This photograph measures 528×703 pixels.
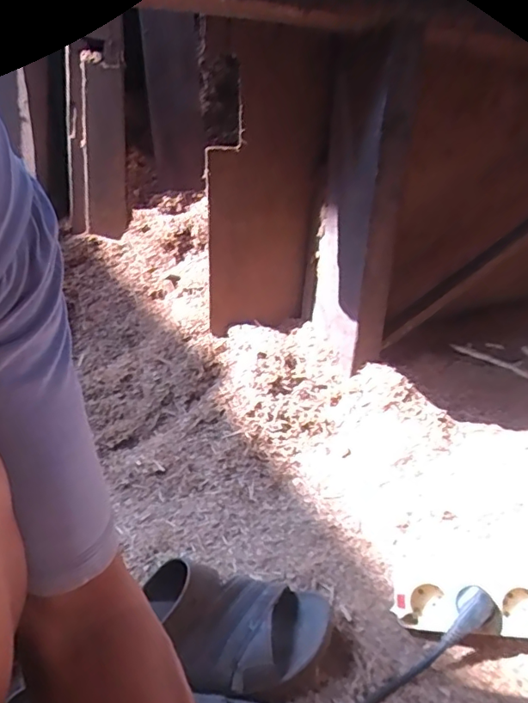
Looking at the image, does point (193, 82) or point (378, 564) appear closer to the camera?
point (378, 564)

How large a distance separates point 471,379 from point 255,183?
1.796 ft

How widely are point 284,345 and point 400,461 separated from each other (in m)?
0.282

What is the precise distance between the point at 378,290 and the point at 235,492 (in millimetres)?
400

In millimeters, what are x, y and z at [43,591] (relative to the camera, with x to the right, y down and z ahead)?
(-115, 125, 275)

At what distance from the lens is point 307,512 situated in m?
0.709

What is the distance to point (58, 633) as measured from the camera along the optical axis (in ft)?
0.943

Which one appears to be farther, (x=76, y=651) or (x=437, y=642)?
(x=437, y=642)

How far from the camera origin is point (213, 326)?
981mm

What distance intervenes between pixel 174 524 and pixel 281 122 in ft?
2.289

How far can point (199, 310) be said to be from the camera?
1079 millimetres

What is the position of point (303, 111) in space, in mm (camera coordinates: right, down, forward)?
(71, -425, 932)

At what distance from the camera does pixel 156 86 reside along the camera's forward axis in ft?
4.181

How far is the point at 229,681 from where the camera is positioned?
0.481 metres

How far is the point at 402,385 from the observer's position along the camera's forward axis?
0.856 meters

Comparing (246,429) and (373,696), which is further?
(246,429)

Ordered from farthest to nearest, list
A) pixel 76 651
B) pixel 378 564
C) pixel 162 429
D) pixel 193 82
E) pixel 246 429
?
pixel 193 82, pixel 162 429, pixel 246 429, pixel 378 564, pixel 76 651

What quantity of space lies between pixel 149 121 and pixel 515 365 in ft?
3.283

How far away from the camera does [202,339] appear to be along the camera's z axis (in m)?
0.984

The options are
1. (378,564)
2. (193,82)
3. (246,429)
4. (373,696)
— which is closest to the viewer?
(373,696)

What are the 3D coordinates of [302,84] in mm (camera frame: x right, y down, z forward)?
(66, -463, 915)

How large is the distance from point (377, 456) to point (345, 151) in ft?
1.712

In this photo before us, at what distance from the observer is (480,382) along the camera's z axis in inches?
40.05
